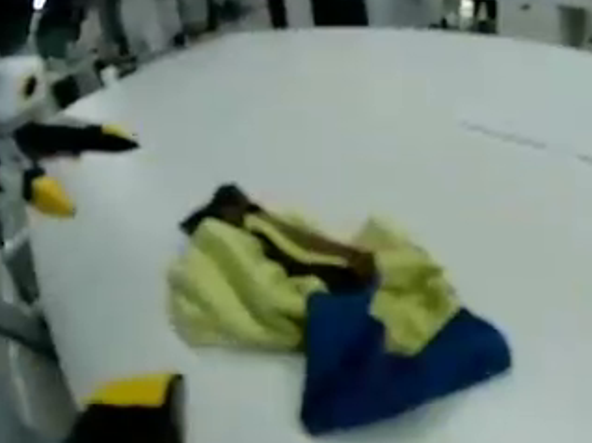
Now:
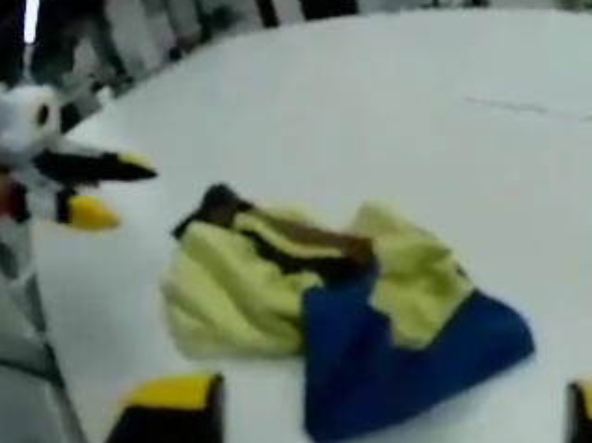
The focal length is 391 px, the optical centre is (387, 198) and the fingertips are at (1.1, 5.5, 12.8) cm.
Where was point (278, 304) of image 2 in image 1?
[283, 304]
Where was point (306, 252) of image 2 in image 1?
[311, 258]
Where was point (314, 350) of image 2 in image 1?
[313, 348]
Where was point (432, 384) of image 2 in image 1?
[420, 388]
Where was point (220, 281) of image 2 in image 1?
[228, 277]
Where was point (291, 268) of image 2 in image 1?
[296, 272]
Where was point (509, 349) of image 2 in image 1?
[488, 362]
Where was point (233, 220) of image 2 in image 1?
[243, 220]
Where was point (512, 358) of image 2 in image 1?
[491, 371]
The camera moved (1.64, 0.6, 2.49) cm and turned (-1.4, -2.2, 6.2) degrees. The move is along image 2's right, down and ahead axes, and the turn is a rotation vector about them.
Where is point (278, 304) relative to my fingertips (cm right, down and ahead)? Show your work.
Same point in image 1: (283, 304)
Lens distortion: small
Without the rotation = (283, 304) rotated by (1.4, 2.2, -6.2) degrees = (311, 303)
Shift in x = 311 - 278 = 33 px
Pixels from centre = 311 - 387 = -76 px
Depth = (focal length * move right - pixels from centre * move ahead) / shift = (391 * 1.64 - (-76) * 2.49) / 33 = (641.24 - (-189.24)) / 33 = 830.48 / 33 = 25.2 cm
Right of the camera ≈ -7.4 cm
Down from the camera ≈ 7.2 cm
From the fingertips = (right, down, depth) - fingertips = (-7.4, 7.2, 25.2) - (1.1, 5.5, 12.8) = (-8.5, 1.7, 12.4) cm
Between the fingers? no
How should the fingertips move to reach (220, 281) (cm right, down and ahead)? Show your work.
Same point in image 1: (228, 277)
Lens distortion: large, but it has little effect on this depth
Without the rotation = (228, 277) rotated by (1.4, 2.2, -6.2) degrees = (255, 282)
Shift in x = 255 - 220 = 35 px
Pixels from centre = 255 - 387 = -132 px
Depth = (focal length * move right - pixels from centre * move ahead) / shift = (391 * 1.64 - (-132) * 2.49) / 35 = (641.24 - (-328.68)) / 35 = 969.92 / 35 = 27.7 cm
Right of the camera ≈ -12.8 cm
Down from the camera ≈ 6.5 cm
From the fingertips = (right, down, depth) - fingertips = (-12.8, 6.5, 27.7) - (1.1, 5.5, 12.8) = (-13.9, 1.0, 14.9) cm
Between the fingers? no
